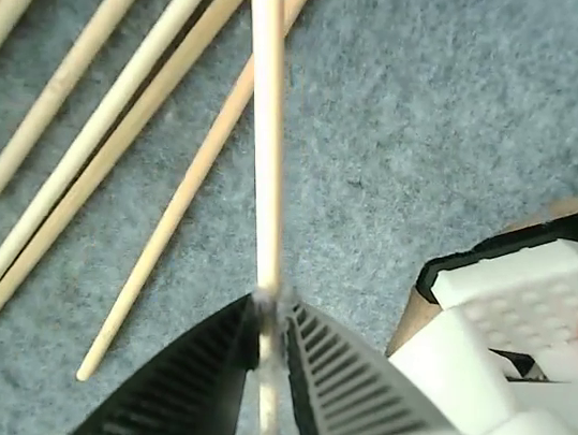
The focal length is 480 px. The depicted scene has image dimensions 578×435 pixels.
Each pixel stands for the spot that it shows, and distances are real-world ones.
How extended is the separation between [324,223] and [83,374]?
117 mm

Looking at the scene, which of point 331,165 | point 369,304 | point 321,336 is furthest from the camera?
point 369,304

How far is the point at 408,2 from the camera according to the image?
0.140 meters

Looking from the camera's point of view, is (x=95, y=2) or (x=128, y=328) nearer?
(x=95, y=2)

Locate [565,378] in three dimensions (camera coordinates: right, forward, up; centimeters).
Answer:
(10.2, 17.8, -6.0)

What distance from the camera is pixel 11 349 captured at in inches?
7.52

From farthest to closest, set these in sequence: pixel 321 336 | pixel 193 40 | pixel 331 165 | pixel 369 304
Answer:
pixel 369 304
pixel 331 165
pixel 193 40
pixel 321 336

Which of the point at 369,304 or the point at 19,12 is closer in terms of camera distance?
the point at 19,12

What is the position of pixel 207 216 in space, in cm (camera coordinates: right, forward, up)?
(-2.8, 16.8, 0.0)

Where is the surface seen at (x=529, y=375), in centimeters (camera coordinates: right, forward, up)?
(9.3, 18.8, -6.1)

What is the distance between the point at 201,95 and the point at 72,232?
67mm

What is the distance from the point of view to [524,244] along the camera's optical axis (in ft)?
0.591

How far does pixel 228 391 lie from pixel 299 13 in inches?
4.04

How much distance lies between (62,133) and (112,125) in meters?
0.017

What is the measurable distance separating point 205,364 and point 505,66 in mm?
124

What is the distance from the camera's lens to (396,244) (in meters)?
0.176

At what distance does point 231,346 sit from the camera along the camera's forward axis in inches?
4.29

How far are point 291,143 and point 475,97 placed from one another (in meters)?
0.060

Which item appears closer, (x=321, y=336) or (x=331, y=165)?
(x=321, y=336)

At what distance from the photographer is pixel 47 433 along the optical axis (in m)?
0.214

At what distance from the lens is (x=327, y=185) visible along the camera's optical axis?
0.165m

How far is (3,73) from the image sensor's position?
5.53 inches

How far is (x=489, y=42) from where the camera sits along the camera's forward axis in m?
0.147
